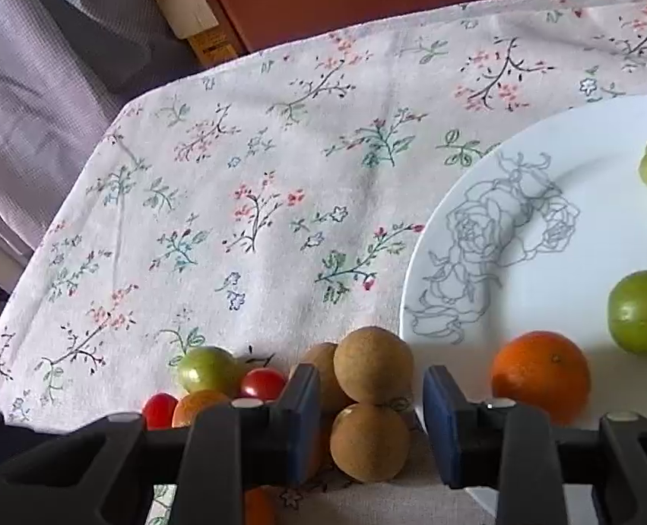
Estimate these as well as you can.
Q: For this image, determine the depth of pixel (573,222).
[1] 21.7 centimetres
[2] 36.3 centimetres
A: [1] 21.7 centimetres
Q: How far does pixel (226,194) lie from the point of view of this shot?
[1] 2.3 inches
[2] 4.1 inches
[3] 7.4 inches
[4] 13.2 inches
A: [4] 13.2 inches
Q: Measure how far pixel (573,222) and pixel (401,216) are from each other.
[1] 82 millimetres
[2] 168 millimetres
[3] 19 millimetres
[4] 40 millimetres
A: [1] 82 millimetres
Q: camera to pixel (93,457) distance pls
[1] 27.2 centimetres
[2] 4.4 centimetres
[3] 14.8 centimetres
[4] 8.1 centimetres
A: [4] 8.1 centimetres
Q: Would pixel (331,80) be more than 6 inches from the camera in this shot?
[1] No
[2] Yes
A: [2] Yes
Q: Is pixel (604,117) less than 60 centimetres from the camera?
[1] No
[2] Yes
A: [2] Yes
